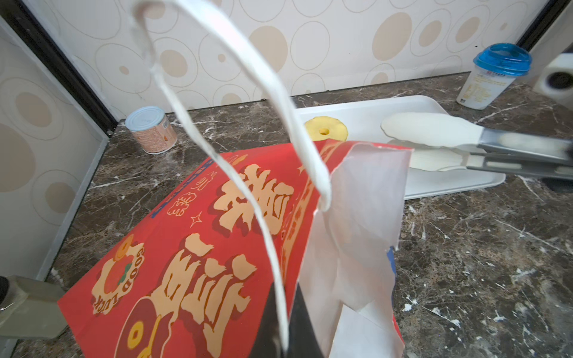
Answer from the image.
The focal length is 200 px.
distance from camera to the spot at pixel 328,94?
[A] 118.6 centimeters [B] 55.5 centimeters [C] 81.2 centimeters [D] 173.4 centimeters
[B]
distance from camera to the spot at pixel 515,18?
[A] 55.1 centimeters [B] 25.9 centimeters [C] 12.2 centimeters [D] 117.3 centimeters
[A]
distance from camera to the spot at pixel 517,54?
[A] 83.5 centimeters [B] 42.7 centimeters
[B]
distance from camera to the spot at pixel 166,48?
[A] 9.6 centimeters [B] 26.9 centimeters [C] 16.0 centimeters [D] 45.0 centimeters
[D]
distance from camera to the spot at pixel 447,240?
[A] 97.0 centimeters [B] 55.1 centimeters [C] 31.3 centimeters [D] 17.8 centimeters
[C]
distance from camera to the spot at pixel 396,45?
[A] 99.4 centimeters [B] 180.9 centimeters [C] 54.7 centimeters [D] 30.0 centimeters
[C]
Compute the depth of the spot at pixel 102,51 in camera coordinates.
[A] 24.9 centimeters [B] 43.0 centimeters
[B]
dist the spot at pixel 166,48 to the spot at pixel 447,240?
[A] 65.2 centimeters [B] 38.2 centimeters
[A]
